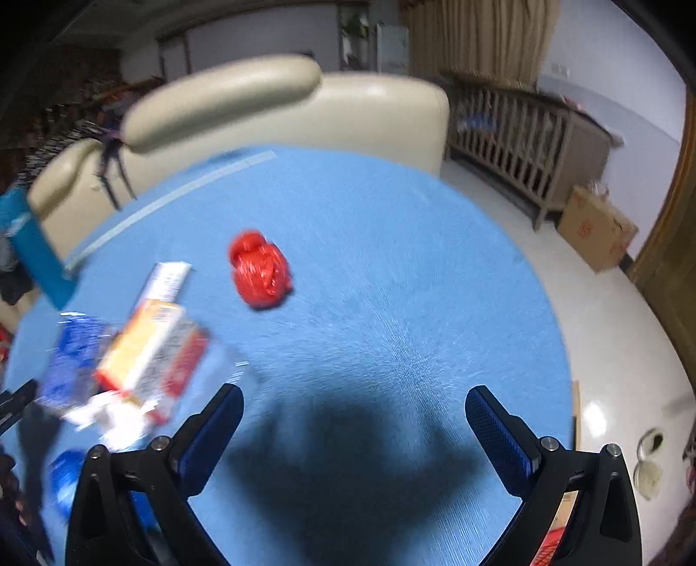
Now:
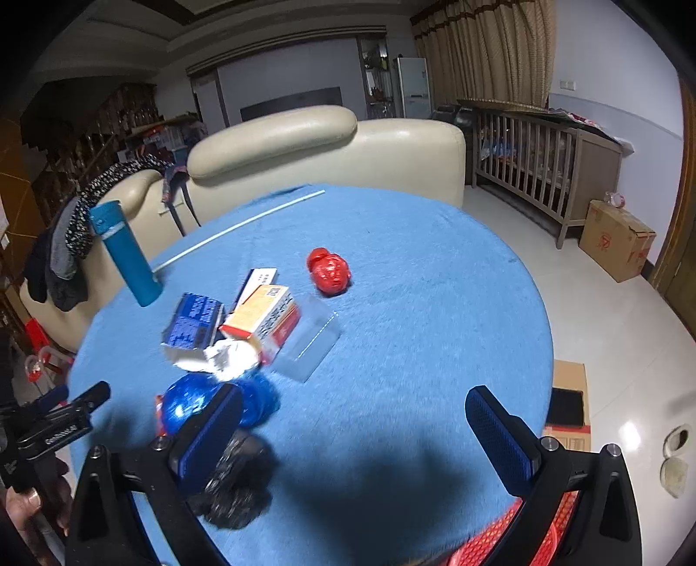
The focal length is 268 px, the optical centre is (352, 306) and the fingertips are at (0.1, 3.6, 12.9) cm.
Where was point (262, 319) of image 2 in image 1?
[142, 367]
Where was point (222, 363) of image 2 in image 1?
[106, 424]
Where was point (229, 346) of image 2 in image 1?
[106, 405]
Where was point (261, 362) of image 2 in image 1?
[153, 421]
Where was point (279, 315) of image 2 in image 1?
[170, 354]
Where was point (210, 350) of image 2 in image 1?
[85, 411]
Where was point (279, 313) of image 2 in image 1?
[171, 351]
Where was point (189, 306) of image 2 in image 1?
[70, 334]
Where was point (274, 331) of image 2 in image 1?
[166, 378]
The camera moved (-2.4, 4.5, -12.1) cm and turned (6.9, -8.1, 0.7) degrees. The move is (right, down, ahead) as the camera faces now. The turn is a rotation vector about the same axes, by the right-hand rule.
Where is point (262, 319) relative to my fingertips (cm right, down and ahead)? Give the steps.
Match in image 1: (142, 367)
Lens distortion: too large to triangulate
Estimated depth ≈ 26.5 cm
Right of the camera ≈ -9.3 cm
Down from the camera ≈ 1.3 cm
Offset = (right, down, depth) - fingertips = (-9.3, 1.3, 26.5) - (0.1, 3.6, 12.9) = (-9.4, -2.3, 13.6) cm
Between the fingers? no
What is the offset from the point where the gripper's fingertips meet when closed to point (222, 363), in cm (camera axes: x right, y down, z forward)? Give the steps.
Match in image 1: (106, 424)
Lens distortion: too large to triangulate
Estimated depth ≈ 24.7 cm
Right of the camera ≈ -13.4 cm
Down from the camera ≈ 5.8 cm
Offset = (right, down, depth) - fingertips = (-13.4, 5.8, 24.7) - (0.1, 3.6, 12.9) = (-13.5, 2.2, 11.8) cm
Between the fingers? no
